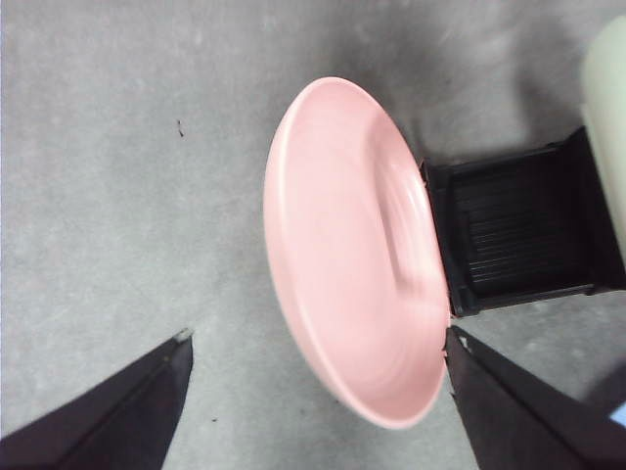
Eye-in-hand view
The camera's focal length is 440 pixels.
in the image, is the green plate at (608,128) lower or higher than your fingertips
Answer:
In the image, the green plate at (608,128) appears higher than the fingertips.
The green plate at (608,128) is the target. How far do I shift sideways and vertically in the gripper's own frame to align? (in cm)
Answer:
It's 12.8 centimeters right and 4.6 centimeters up in the gripper's frame.
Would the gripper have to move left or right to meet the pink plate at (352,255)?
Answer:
I'd say right.
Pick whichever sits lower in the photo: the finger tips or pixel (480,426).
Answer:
In the photo, pixel (480,426) appears lower than the finger tips.
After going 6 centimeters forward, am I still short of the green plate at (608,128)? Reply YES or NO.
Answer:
YES
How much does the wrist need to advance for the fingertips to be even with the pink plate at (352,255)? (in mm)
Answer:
Close to 144 millimeters.
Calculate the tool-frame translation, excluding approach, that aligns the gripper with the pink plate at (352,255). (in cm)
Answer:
In the end effector's frame, pointing the fingers straight at the pink plate at (352,255) calls for a shift of 1.9 centimeters right and 3.5 centimeters down.
